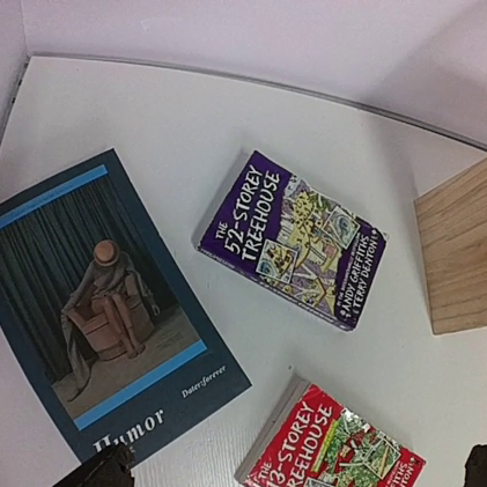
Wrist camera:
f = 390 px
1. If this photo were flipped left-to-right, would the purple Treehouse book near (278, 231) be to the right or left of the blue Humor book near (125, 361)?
left
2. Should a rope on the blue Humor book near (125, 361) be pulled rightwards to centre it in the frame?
yes
